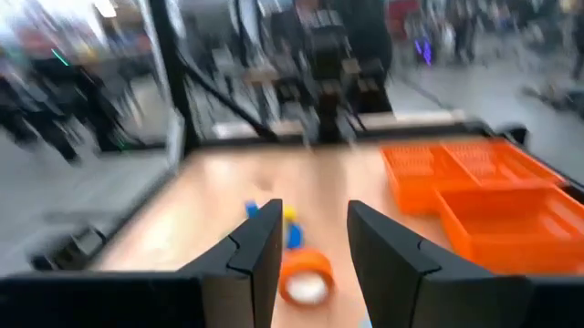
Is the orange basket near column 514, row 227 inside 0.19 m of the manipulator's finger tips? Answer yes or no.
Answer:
no
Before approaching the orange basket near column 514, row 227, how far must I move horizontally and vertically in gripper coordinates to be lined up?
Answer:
right: 0.295 m and down: 0.166 m
